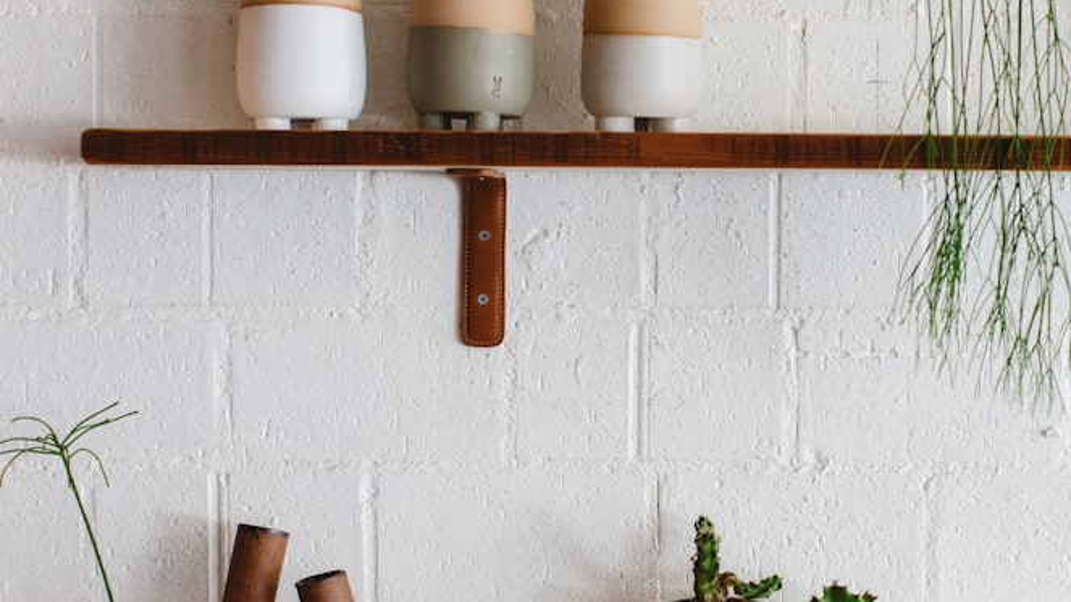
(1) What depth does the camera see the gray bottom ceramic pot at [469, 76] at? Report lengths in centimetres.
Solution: 289
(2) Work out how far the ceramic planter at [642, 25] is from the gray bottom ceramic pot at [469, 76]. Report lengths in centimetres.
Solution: 23
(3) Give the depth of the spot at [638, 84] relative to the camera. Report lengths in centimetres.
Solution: 288
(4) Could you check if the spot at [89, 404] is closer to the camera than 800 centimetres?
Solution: Yes.
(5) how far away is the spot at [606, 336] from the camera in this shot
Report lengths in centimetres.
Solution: 310
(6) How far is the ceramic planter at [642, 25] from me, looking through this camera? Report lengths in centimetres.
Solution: 288
